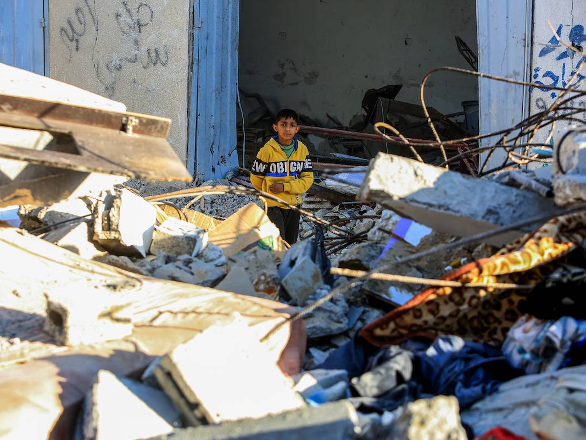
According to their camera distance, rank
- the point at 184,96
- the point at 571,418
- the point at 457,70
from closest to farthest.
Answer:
the point at 571,418
the point at 457,70
the point at 184,96

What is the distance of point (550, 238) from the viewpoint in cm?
284

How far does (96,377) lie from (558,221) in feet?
6.44

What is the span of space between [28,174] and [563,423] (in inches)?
101

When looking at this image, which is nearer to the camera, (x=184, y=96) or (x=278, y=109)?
(x=184, y=96)

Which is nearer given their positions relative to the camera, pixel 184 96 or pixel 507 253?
pixel 507 253

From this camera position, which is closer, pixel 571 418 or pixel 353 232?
pixel 571 418

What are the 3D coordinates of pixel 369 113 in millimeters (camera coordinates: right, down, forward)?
(1301, -1820, 11658)

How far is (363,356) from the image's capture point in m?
2.88

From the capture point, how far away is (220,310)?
3035 millimetres

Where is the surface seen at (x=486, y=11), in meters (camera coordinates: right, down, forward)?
(2.13, -2.29, 7.52)

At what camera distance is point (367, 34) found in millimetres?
13244

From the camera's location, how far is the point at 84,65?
29.4 feet

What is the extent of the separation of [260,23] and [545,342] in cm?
1188

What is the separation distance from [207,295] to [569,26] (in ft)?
17.8

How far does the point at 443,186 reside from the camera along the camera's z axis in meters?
3.14

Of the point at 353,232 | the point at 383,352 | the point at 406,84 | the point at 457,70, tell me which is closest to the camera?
the point at 383,352

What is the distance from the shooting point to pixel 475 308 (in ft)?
9.44

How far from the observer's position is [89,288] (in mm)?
3235

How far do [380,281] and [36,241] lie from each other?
1875mm

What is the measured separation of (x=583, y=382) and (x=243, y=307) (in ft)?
4.84

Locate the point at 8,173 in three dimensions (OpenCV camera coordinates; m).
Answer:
(-1.35, -0.22, 3.24)

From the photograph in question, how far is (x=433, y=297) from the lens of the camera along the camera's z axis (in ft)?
9.40
